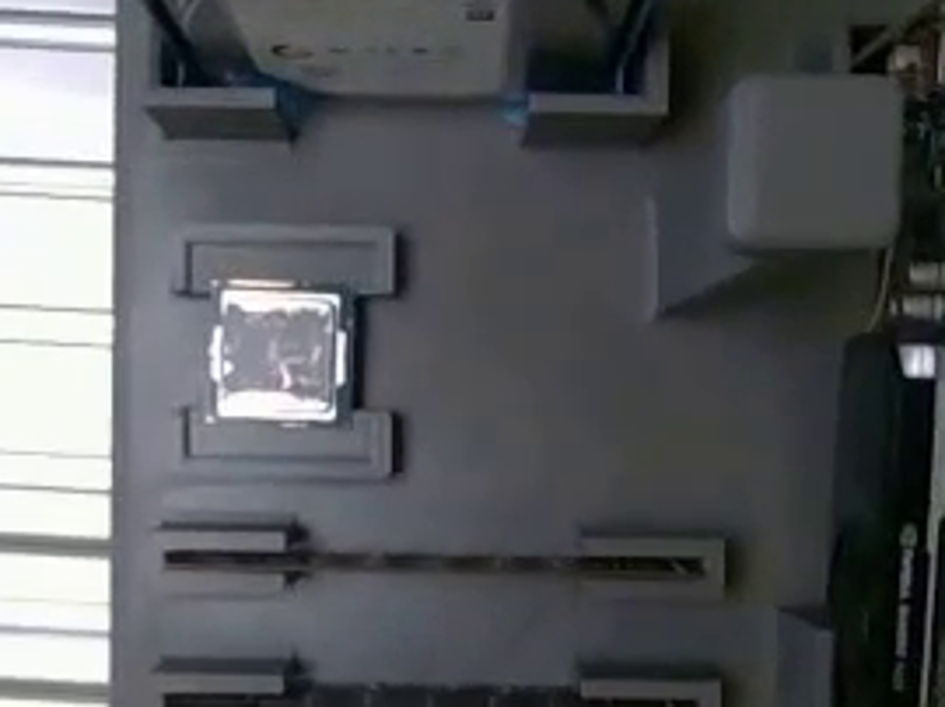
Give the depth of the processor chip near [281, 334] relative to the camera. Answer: approximately 35.3 cm
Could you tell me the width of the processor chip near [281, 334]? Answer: approximately 3.6 cm
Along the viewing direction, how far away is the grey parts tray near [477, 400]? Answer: approximately 36.5 cm
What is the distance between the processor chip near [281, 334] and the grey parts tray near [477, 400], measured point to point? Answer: approximately 5.4 cm
